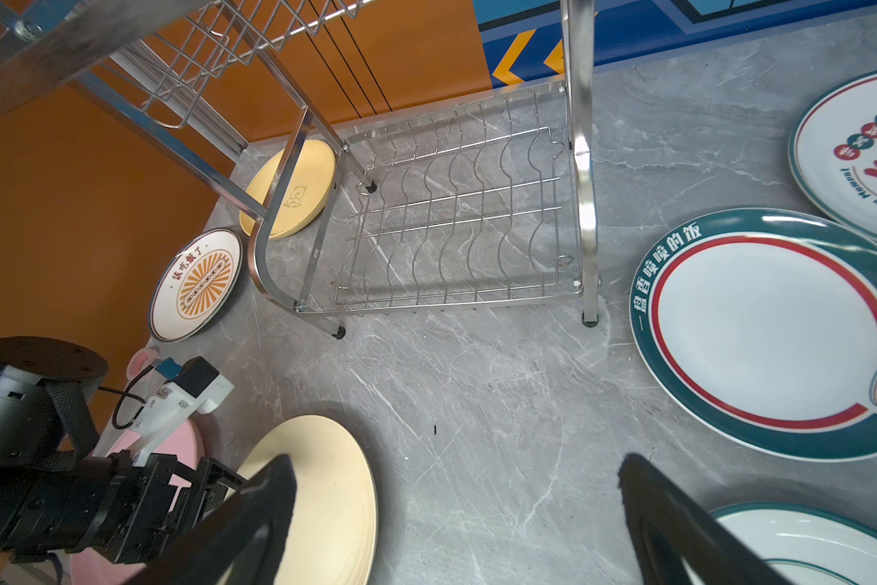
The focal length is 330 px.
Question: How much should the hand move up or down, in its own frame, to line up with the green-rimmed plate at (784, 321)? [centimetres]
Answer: Down: 6.5 centimetres.

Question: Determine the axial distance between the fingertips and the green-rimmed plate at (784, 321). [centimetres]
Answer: About 17.0 centimetres.

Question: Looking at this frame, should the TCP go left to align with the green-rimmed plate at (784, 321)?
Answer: No.

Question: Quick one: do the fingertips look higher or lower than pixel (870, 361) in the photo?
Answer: Lower.

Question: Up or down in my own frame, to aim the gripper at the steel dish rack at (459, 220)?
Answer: Down.

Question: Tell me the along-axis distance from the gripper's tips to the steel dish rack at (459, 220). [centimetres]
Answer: About 37.4 centimetres.

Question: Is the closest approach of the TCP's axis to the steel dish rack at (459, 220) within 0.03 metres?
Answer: No.

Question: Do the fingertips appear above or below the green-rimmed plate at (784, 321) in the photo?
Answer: Below.

